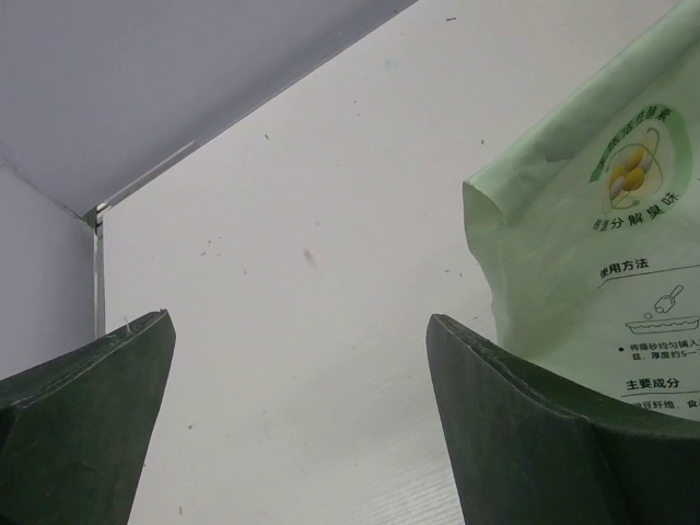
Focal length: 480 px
[request] What's the depth to pixel column 333, row 404, in inches? Answer in a sentence.
[reply] The camera sees pixel column 333, row 404 at a depth of 15.1 in.
[request] Which is closer to where the photo was taken from, pixel column 211, row 496 or pixel column 196, row 302? Answer in a sentence.
[reply] Between pixel column 211, row 496 and pixel column 196, row 302, the one closer to the camera is pixel column 211, row 496.
[request] What distance separates pixel column 651, row 247 from the camera, in inches? Answer in a sentence.
[reply] In camera coordinates, pixel column 651, row 247 has a depth of 7.5 in.
[request] From this vantage point, how far off is pixel column 516, row 219, in inches? Answer in a sentence.
[reply] The camera depth at pixel column 516, row 219 is 6.4 in.
[request] What is the depth value of pixel column 259, row 477, in inches? Answer in a sentence.
[reply] Pixel column 259, row 477 sits 14.8 in from the camera.
[request] How far does the camera sit from pixel column 3, row 220, in inches? Answer in a sentence.
[reply] The picture puts pixel column 3, row 220 at a depth of 21.7 in.
